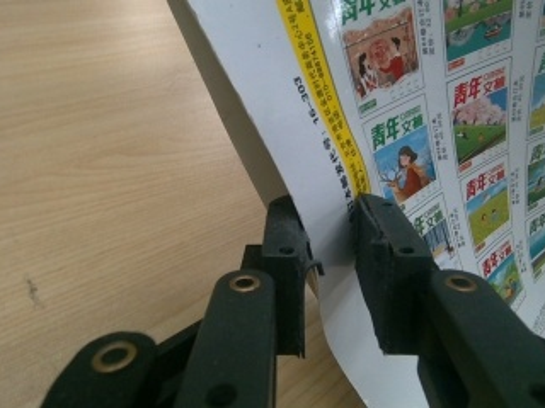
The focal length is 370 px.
(1) Which sits closer to the camera, the point at <259, 218> or the magazine at <484, 128>, in this frame?
1: the magazine at <484, 128> 2: the point at <259, 218>
Solution: 1
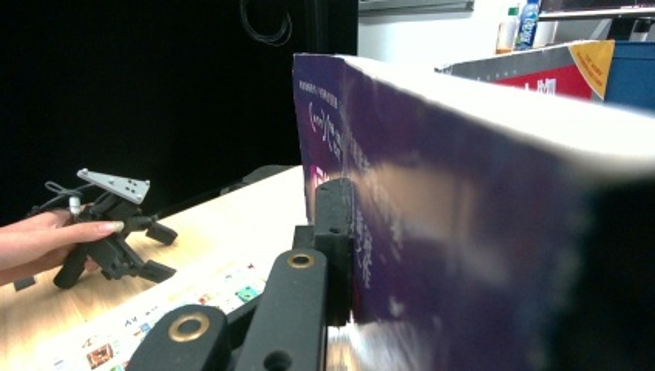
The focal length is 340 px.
(2) Which sits closer to the camera, the point at <192, 221> or the point at <25, 84>, in this frame?
1: the point at <25, 84> 2: the point at <192, 221>
Solution: 2
